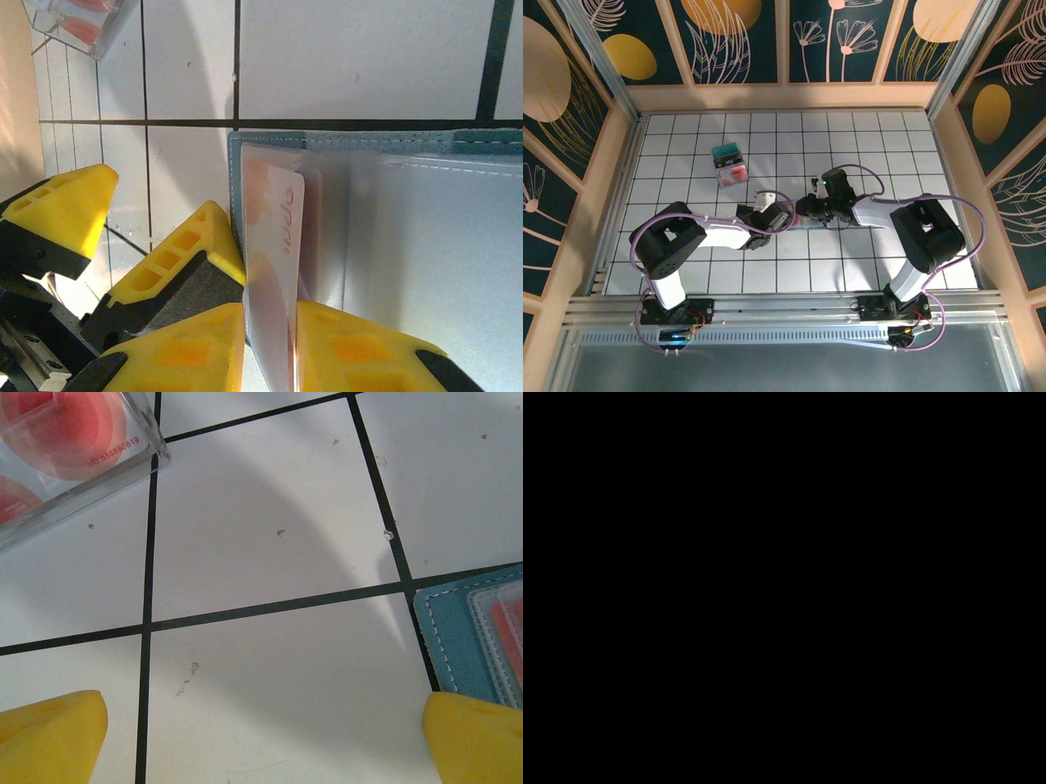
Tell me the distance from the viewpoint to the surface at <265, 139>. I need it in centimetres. Depth: 13.7cm.
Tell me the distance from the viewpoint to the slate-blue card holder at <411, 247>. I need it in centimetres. Depth: 8.9cm.
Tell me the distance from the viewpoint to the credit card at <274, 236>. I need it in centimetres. Depth: 10.9cm.
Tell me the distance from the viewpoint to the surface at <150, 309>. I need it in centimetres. Depth: 11.1cm.
